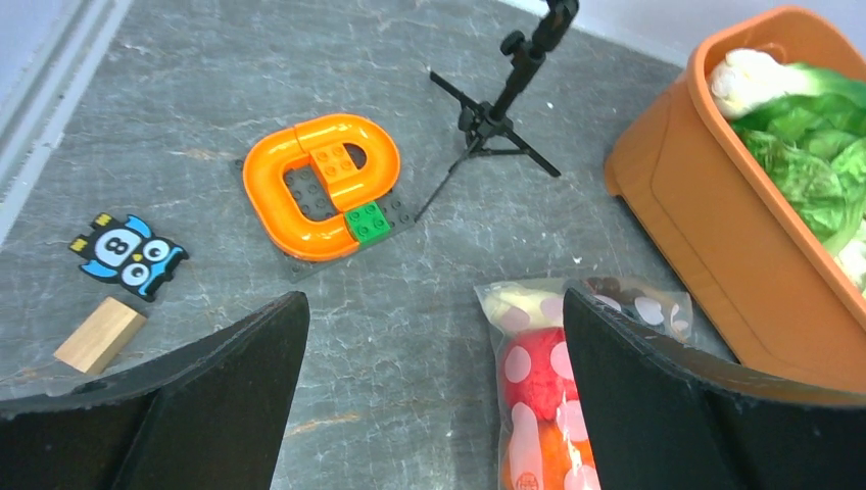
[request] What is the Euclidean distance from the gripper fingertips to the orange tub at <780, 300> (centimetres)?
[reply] 39.6 cm
